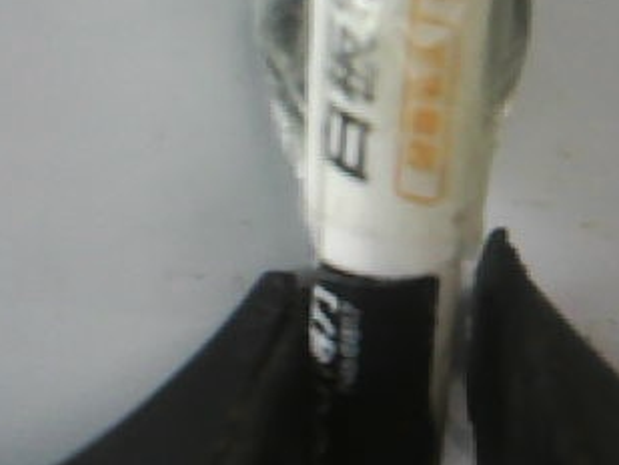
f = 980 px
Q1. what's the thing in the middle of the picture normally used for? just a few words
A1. writing on a whiteboard

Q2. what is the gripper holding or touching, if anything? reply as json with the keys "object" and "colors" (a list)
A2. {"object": "marker", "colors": ["white", "black"]}

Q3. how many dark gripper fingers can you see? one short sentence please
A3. there are two dark gripper fingers.

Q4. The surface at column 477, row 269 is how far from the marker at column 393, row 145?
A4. They're about 24 mm apart.

